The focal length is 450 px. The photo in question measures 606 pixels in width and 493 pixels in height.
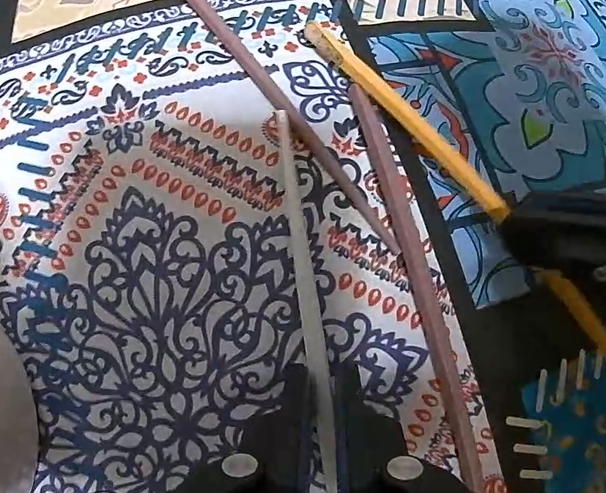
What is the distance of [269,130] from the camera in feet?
0.493

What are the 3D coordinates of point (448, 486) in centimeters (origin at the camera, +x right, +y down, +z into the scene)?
(2.6, 4.4, 7.1)

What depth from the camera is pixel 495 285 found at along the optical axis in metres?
0.143

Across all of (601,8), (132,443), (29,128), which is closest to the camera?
(132,443)

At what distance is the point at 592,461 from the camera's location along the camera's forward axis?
128 millimetres

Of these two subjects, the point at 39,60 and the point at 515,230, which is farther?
the point at 39,60

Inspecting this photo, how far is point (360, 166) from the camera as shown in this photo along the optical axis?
15.0 cm

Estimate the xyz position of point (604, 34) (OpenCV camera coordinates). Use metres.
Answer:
(0.172, -0.126, 0.197)

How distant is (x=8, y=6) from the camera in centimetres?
15.8

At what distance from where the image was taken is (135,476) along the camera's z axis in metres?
0.115

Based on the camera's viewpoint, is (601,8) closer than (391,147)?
No

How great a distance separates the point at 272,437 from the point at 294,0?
6.49 inches

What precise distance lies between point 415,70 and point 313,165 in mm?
61

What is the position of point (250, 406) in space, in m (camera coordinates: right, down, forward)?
(-0.015, 0.046, 0.124)

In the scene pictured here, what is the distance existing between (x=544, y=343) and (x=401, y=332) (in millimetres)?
54

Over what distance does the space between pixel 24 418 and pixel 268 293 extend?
0.085 metres

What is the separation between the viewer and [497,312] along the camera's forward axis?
0.461ft

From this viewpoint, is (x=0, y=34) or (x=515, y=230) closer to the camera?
(x=515, y=230)

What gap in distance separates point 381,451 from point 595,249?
77 mm

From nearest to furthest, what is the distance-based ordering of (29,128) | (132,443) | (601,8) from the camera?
(132,443) → (29,128) → (601,8)

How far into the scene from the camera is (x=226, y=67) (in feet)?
0.515

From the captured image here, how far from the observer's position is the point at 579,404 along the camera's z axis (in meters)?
0.134

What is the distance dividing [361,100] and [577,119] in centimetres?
10.1
